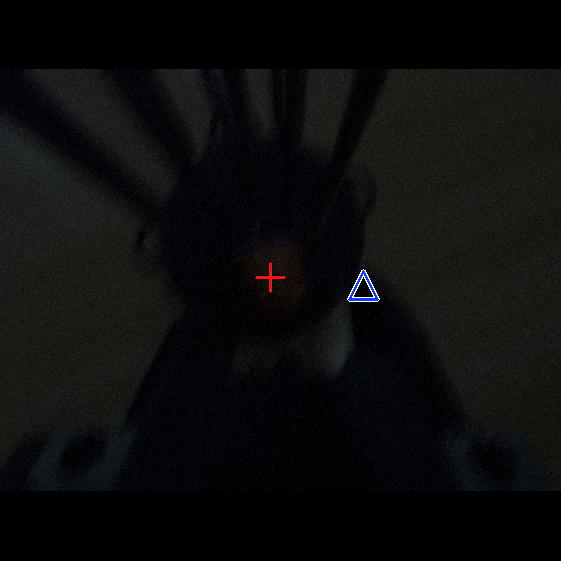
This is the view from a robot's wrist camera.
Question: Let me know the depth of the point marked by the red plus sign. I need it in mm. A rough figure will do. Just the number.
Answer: 112

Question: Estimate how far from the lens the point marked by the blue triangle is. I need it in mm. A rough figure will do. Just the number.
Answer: 95

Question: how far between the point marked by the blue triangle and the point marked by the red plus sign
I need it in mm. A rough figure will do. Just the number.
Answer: 38

